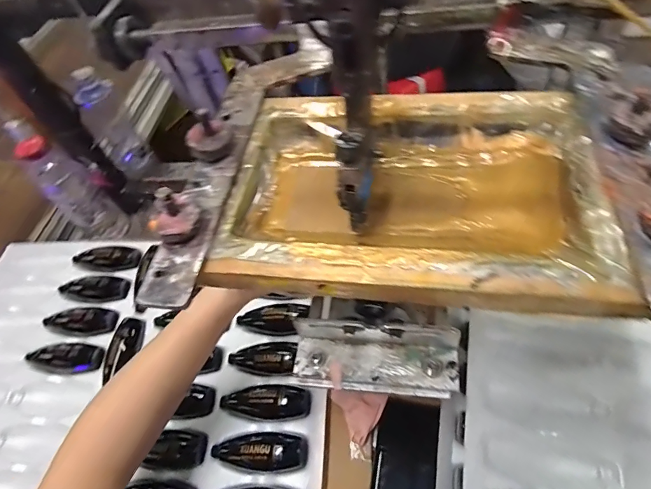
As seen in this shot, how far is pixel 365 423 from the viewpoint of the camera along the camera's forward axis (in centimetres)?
47.1

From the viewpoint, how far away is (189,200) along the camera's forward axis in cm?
26.0

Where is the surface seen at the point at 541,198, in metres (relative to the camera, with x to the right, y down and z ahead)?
(0.137, -0.029, 0.263)

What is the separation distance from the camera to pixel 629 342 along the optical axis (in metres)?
0.42

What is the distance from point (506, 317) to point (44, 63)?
64.4cm

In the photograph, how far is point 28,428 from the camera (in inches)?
21.43

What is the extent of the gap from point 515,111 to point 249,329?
1.361 feet

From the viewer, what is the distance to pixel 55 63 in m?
0.55

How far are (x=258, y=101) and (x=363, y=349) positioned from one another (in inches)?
9.02

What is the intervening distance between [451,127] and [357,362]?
0.690 ft

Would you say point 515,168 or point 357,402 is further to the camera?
point 357,402

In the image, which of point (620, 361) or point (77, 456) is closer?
point (77, 456)

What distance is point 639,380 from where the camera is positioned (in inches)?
15.76

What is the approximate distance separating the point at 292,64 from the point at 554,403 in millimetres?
395

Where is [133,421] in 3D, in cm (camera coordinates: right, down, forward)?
(-15.8, 14.5, 35.5)

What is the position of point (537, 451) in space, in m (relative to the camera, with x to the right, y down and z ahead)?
(0.192, 0.187, 0.385)

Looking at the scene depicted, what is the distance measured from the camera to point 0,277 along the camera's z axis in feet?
2.22

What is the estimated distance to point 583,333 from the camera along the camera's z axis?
0.43 m

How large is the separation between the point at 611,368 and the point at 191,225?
41.5 centimetres

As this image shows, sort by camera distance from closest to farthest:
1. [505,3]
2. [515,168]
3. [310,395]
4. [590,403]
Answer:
[515,168]
[505,3]
[590,403]
[310,395]

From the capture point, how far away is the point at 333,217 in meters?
0.29

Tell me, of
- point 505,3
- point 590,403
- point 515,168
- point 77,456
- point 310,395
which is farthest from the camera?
point 310,395

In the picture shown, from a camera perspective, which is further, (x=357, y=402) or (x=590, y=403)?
(x=357, y=402)
